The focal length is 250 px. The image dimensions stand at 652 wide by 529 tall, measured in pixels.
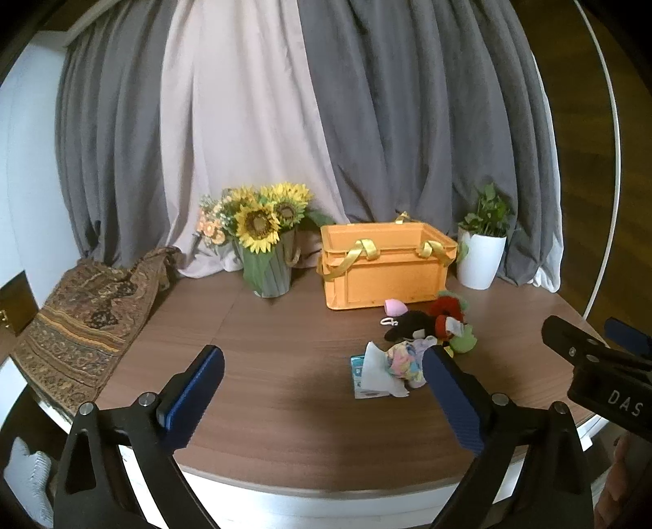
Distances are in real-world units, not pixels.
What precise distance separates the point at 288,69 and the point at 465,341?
2.370 feet

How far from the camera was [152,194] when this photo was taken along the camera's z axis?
64.1 cm

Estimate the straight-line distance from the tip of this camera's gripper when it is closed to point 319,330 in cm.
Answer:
36.7

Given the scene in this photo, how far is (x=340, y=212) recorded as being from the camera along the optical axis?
699 millimetres

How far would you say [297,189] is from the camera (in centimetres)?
56.4

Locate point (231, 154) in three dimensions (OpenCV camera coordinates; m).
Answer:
(-0.239, -0.319, 0.566)

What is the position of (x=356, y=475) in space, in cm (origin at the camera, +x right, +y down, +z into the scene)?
(4.0, 23.7, 22.7)

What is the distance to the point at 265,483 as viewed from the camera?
8.56 inches

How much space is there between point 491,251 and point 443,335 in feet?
0.993

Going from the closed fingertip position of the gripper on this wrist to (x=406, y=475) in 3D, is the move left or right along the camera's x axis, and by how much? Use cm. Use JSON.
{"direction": "right", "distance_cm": 10.0}

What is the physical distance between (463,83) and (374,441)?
0.835m

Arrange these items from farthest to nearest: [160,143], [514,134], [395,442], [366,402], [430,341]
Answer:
[160,143], [514,134], [430,341], [366,402], [395,442]

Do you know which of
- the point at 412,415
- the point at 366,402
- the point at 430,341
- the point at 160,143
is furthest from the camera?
the point at 160,143

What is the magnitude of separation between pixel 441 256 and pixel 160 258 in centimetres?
74.0

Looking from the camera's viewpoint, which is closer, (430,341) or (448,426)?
(448,426)

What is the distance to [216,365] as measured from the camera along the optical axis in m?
0.096

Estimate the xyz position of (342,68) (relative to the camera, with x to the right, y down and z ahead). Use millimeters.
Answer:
(48, -528, 473)

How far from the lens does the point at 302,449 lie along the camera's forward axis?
26.5cm

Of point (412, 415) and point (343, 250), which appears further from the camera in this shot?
point (343, 250)

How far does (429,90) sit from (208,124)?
1.901ft

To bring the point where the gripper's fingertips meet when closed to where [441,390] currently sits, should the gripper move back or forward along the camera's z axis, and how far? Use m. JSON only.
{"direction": "back", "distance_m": 0.044}

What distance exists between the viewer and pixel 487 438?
5.0 cm

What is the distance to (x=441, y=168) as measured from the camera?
0.556 m

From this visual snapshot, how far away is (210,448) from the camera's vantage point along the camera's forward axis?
10.06 inches

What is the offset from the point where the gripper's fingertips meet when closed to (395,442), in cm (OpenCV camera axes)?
(9.4, 18.0, 13.3)

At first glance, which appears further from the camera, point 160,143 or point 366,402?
point 160,143

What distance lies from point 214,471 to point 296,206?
0.485 meters
